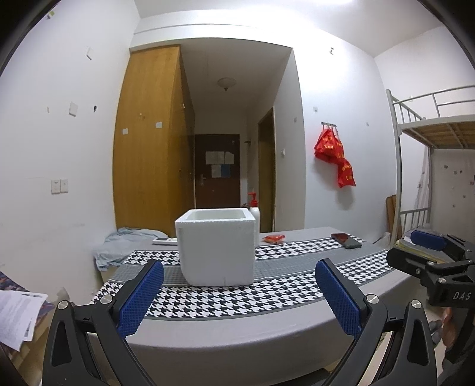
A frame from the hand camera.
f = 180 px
The width across the white foam box at column 216, row 246 works out to 17.4cm.
In terms of distance to the camera, between the table at column 237, row 330 and the white foam box at column 216, row 246 the larger belongs to the white foam box.
